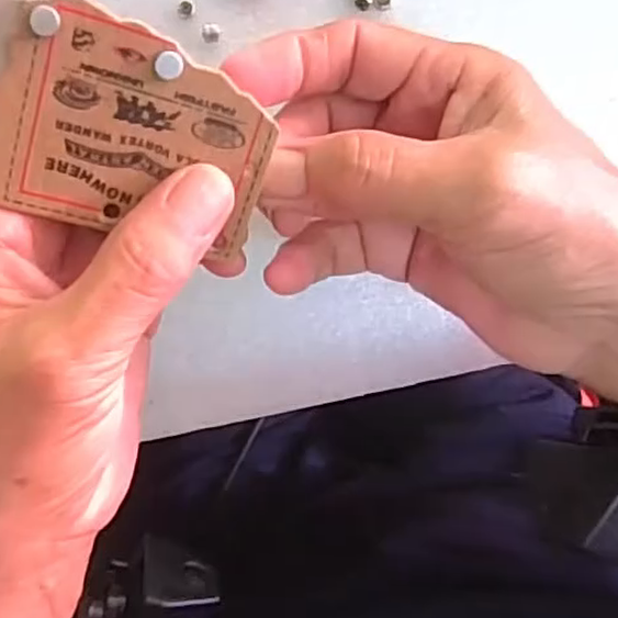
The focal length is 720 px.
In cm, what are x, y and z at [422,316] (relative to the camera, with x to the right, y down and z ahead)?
(4.0, 0.3, 27.3)

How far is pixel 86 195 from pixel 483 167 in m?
0.10

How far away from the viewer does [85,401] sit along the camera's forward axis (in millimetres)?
172

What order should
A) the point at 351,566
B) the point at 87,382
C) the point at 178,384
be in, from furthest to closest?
the point at 351,566, the point at 178,384, the point at 87,382

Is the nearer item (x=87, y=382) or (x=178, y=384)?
(x=87, y=382)

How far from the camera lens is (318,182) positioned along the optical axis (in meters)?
0.19

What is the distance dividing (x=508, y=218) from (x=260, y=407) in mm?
131

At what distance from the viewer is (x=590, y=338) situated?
20.9 centimetres

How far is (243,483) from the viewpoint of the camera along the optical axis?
390 mm

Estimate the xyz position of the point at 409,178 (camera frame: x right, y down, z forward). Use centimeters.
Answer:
(2.4, -3.3, 18.3)

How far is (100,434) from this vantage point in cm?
18.4

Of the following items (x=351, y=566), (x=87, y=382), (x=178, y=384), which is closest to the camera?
(x=87, y=382)

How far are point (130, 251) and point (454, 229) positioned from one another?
0.08 metres

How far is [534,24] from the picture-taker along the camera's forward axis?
0.27 meters

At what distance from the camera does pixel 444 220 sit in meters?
0.18

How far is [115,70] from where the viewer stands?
173mm

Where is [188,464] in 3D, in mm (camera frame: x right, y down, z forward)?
(-68, 85, 393)

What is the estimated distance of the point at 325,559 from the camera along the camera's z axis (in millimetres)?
340

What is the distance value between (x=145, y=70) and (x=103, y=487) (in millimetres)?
118

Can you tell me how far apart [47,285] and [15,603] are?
0.09 meters

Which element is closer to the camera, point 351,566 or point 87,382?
point 87,382

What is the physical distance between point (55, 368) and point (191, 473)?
0.774ft
